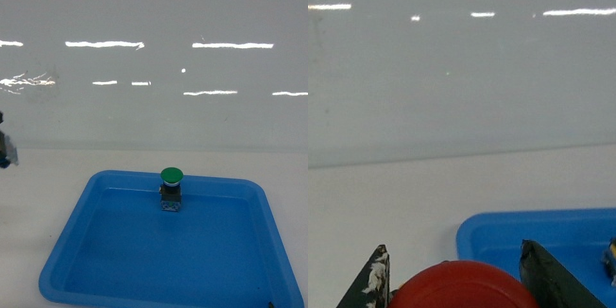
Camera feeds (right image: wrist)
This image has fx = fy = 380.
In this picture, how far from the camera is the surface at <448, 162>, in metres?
0.497 metres.
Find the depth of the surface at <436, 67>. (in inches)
18.6 inches.
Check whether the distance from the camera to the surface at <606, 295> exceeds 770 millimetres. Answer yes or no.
No.
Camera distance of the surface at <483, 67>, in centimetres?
48.5 centimetres.
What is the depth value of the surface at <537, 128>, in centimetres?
53.7 centimetres.
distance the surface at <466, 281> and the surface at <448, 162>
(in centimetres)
41.7 centimetres.
